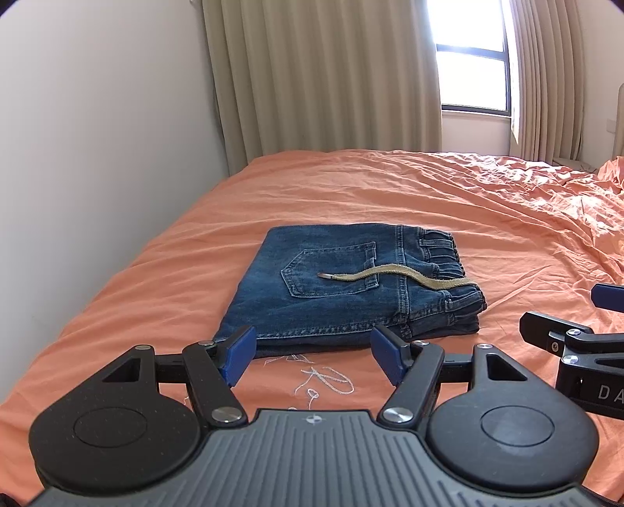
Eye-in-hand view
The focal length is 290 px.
Measured from the camera, the orange bed sheet at column 428, row 195 is 661 millimetres away.
Relative to the camera, the white wall at column 97, row 136 sits at a depth of 857 millimetres.
Measured from the camera, point column 291, row 153 sits behind point column 89, row 204 by 350 millimetres.
The tan drawstring at column 389, row 268 lies at a distance from the orange bed sheet at column 428, row 195 of about 407 millimetres.
